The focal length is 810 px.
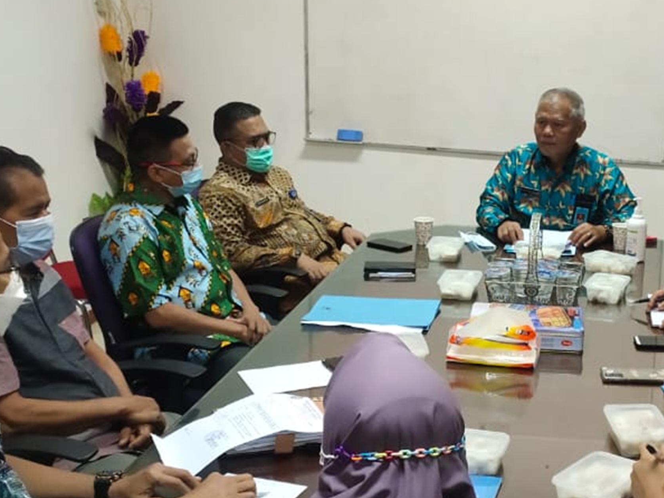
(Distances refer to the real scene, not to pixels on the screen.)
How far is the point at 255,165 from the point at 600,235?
133cm

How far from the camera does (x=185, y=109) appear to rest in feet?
15.3

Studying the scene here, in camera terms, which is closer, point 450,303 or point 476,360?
point 476,360

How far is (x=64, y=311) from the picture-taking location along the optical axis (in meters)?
2.00

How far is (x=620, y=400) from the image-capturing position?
1.61 m

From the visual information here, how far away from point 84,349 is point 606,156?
2.20 m

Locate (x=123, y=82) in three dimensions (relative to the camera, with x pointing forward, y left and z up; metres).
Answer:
(4.55, 1.14, 0.91)

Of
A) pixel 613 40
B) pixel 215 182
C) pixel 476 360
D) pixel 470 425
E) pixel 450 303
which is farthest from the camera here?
pixel 613 40

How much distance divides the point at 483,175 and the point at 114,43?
2.08m

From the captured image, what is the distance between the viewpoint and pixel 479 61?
4.21 m

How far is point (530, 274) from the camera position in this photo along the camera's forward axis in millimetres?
2250

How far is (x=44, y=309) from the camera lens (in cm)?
194

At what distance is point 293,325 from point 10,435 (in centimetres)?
72

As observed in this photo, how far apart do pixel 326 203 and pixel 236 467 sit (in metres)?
3.29

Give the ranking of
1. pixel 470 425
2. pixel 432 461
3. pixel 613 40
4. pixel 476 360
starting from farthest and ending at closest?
pixel 613 40
pixel 476 360
pixel 470 425
pixel 432 461

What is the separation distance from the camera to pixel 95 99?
14.4 feet

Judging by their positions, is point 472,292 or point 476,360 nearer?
point 476,360

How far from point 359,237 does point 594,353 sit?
1.79 metres

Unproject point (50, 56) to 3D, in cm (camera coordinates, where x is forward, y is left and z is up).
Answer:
(397, 135, 92)

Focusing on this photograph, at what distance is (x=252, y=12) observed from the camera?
445 cm

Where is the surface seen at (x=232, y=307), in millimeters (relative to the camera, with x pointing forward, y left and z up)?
(2722, 331, -195)

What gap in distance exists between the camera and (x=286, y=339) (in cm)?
203

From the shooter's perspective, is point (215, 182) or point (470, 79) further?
point (470, 79)
